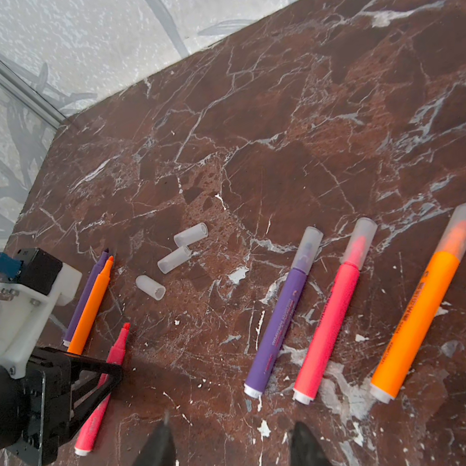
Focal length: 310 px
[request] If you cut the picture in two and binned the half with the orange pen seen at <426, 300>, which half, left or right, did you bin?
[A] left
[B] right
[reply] B
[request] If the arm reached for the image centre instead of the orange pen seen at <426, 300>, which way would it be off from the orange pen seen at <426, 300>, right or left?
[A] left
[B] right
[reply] A
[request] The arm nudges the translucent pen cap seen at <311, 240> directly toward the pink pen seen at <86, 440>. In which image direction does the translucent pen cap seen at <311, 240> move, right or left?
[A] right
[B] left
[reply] B
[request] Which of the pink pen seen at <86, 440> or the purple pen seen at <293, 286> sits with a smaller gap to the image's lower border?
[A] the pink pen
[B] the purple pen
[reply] A
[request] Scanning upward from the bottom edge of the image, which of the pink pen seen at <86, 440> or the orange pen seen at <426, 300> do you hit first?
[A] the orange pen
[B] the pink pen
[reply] B
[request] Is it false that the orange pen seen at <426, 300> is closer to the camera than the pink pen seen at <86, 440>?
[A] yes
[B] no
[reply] B
